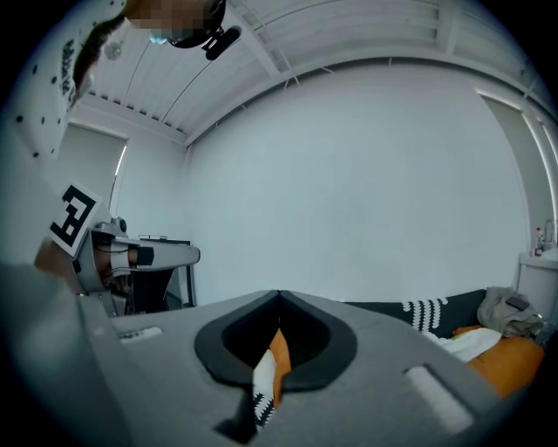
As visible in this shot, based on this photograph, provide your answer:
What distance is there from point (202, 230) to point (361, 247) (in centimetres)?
157.4

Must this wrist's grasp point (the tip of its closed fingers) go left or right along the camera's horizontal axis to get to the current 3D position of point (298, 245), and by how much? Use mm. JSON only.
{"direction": "right", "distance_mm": 124}

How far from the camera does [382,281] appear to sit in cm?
61.0

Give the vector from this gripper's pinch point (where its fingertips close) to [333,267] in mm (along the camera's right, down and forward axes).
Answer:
(327, 216, 650)

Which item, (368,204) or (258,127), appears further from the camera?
(258,127)

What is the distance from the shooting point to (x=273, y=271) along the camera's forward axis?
3.091 feet

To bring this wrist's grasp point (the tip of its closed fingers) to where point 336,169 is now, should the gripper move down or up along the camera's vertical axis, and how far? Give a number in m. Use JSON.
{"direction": "up", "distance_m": 0.411}

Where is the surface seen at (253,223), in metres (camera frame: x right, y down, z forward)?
(-0.231, -0.006, 1.070)

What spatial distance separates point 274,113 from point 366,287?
1.66m

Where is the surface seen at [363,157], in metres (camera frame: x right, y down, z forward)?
(0.531, -0.430, 0.723)

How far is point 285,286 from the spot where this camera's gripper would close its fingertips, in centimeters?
87.3

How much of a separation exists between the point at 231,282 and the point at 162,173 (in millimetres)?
1961

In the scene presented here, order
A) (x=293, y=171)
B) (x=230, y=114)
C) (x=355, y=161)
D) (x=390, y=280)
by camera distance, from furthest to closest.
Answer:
(x=230, y=114)
(x=293, y=171)
(x=355, y=161)
(x=390, y=280)

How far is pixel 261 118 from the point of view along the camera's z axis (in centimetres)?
118.3

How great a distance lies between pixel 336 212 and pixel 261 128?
1.11 meters

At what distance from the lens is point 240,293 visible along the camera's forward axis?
1.07m

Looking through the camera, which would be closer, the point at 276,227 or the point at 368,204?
the point at 368,204

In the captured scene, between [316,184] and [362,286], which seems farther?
[316,184]

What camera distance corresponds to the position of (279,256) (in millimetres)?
933

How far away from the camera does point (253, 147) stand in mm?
1172

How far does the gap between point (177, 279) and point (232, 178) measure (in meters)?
1.54

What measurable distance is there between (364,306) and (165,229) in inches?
96.19

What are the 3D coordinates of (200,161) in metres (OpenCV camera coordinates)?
(-1.185, -0.926, 1.662)

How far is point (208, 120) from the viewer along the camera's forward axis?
1.40 m

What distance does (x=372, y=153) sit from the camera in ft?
2.27

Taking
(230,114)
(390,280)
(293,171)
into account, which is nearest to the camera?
(390,280)

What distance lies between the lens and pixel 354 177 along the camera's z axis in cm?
74.4
